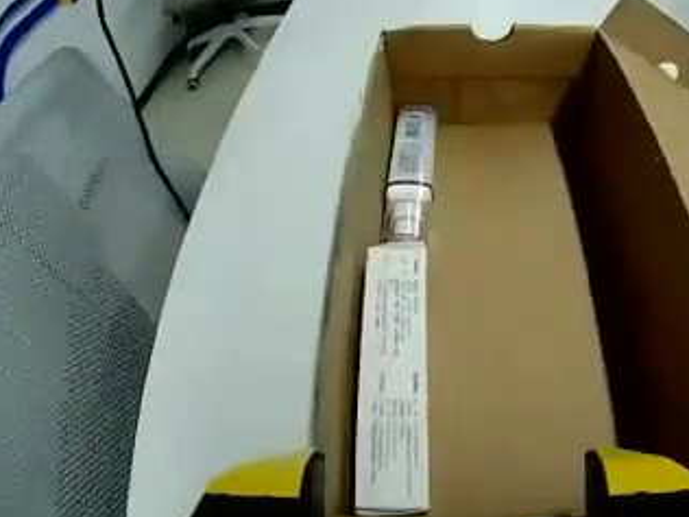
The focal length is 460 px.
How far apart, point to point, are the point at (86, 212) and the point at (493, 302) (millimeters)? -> 286
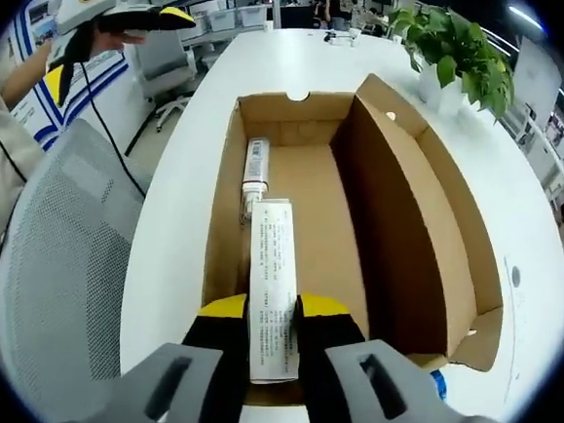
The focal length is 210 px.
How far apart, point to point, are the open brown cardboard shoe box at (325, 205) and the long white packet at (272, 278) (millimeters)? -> 144
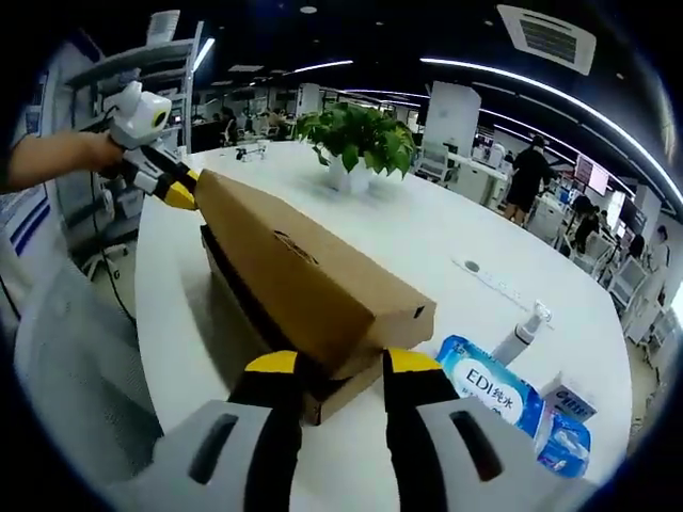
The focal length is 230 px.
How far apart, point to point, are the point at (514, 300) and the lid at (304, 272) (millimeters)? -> 458
